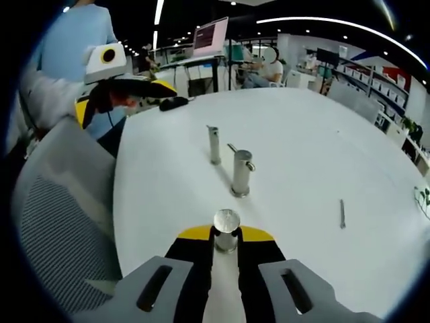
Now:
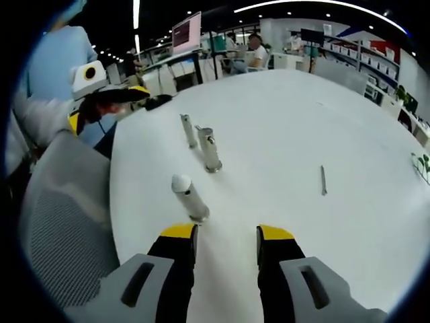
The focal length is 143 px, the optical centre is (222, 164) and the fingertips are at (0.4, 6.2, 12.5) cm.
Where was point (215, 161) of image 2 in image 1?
[243, 186]
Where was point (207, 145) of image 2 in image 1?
[242, 168]
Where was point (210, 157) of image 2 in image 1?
[239, 181]
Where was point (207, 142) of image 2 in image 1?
[243, 166]
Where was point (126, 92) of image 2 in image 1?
[147, 85]
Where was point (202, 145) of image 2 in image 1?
[236, 167]
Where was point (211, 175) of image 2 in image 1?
[238, 200]
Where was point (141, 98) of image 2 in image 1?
[164, 96]
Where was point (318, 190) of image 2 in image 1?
[337, 223]
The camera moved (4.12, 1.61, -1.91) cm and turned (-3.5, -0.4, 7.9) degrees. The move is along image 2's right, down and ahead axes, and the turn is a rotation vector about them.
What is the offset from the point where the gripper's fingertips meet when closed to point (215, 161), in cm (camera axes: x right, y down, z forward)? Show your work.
Same point in image 1: (243, 186)
Lens distortion: small
With the camera's turn undone = (243, 186) rotated by (3.5, 0.4, -7.9) degrees = (246, 174)
Disparity in x = 246 − 215 = 31 px
Pixels from centre = 246 − 222 = 24 px
Depth = (focal length × move right − pixels from centre × move ahead) / disparity = (143 × 4.12 − 24 × (-1.91)) / 31 = (589.16 − (-45.84)) / 31 = 635 / 31 = 20.5 cm
Right of the camera = (x − centre x) × depth / focal length = (215 − 222) × 20.5 / 143 = -1.0 cm
Down from the camera = (y − centre y) × depth / focal length = (161 − 164) × 20.5 / 143 = -0.4 cm
From the fingertips = (right, down, depth) − fingertips = (-1.0, -0.4, 20.5) − (0.4, 6.2, 12.5) = (-1.4, -6.6, 8.0) cm
If I closed now, would that point be between the fingertips? no
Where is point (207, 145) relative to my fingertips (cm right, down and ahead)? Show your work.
Same point in image 1: (242, 168)
Lens distortion: small
With the camera's turn undone = (242, 168) rotated by (3.5, 0.4, -7.9) degrees = (243, 156)
Disparity in x = 243 − 207 = 36 px
Pixels from centre = 243 − 222 = 21 px
Depth = (focal length × move right − pixels from centre × move ahead) / disparity = (143 × 4.12 − 21 × (-1.91)) / 36 = (589.16 − (-40.11)) / 36 = 629.27 / 36 = 17.5 cm
Right of the camera = (x − centre x) × depth / focal length = (207 − 222) × 17.5 / 143 = -1.8 cm
Down from the camera = (y − centre y) × depth / focal length = (145 − 164) × 17.5 / 143 = -2.3 cm
From the fingertips = (right, down, depth) − fingertips = (-1.8, -2.3, 17.5) − (0.4, 6.2, 12.5) = (-2.2, -8.5, 5.0) cm
If I closed now, would that point be between the fingertips? no
